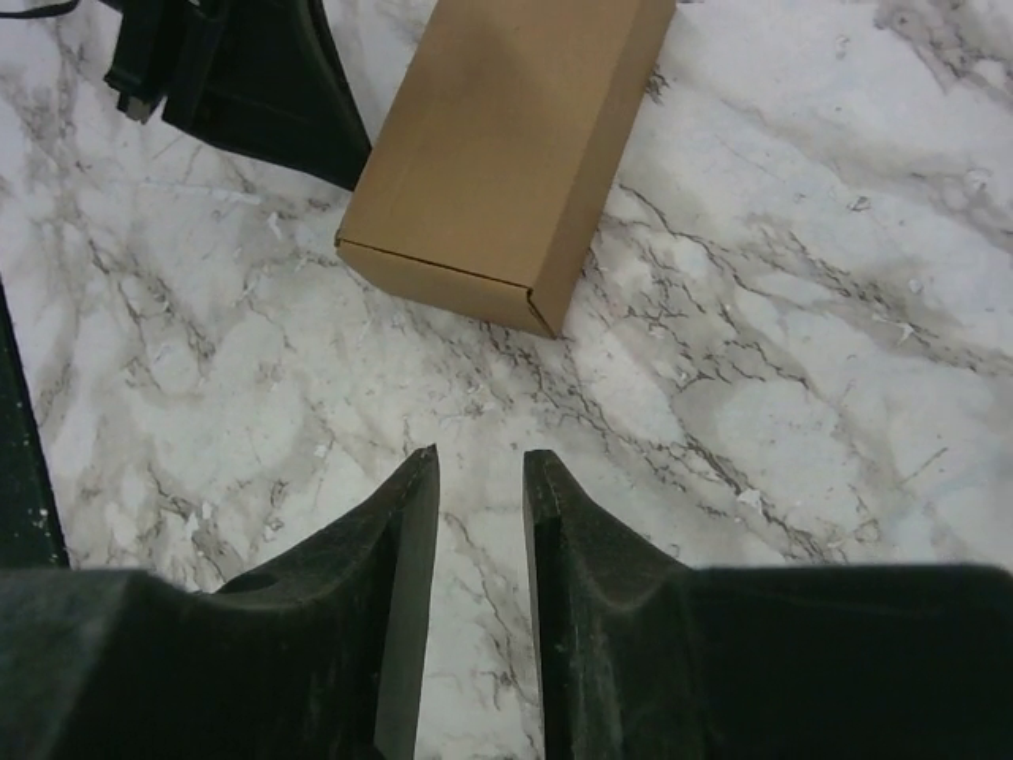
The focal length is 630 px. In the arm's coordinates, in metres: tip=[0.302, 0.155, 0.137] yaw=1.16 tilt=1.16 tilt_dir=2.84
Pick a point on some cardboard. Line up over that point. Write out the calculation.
Cardboard: pixel (472, 214)
Spot straight below the gripper: (560, 500)
Gap right in the picture ≈ -0.023 m
Gap up in the picture ≈ 0.108 m
Picture right, in the arm's axes = (cos(yaw), sin(yaw)) = (cos(1.16), sin(1.16)) = (0.399, 0.917)
Picture up, in the arm's axes = (-sin(yaw), cos(yaw)) = (-0.917, 0.399)
Move = gap right * picture right + gap up * picture up = -0.023 * (0.399, 0.917) + 0.108 * (-0.917, 0.399) = (-0.108, 0.022) m
New position = tip + move = (0.302, 0.155) + (-0.108, 0.022) = (0.194, 0.177) m
Length of the move = sqrt((-0.108)^2 + 0.022^2) = 0.110 m
Lined up before the move (within 0.02 m)? 0.110 >= 0.02, so no
